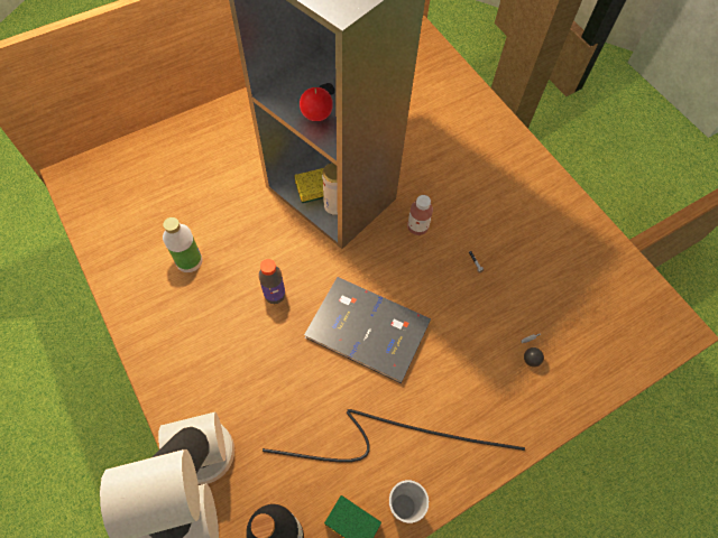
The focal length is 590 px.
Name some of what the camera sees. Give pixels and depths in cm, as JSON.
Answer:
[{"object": "cup", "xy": [408, 501], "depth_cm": 107.6}, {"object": "bottle", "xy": [272, 528], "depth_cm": 77.8}, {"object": "ball", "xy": [533, 356], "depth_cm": 117.4}]

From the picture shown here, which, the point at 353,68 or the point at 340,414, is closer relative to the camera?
the point at 353,68

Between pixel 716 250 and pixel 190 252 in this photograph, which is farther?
pixel 716 250

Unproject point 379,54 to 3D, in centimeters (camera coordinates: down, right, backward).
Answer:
(-32.9, 3.2, -89.8)

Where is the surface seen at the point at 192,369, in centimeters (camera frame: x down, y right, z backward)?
(20.3, -33.6, -118.3)

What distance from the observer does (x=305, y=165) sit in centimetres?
140.6

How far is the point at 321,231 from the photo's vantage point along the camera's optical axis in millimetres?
1334

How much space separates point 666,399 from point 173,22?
76.56 inches

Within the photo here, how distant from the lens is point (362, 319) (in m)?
1.223

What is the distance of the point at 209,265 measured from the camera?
129.1cm

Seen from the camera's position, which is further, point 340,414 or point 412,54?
point 340,414

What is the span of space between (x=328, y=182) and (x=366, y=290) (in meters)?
0.244

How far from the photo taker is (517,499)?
1888mm

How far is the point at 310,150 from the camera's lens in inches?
55.75

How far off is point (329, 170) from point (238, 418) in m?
0.535

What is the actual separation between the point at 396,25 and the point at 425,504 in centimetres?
77.6

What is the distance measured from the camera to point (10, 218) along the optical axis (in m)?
2.317

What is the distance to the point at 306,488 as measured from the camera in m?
1.085
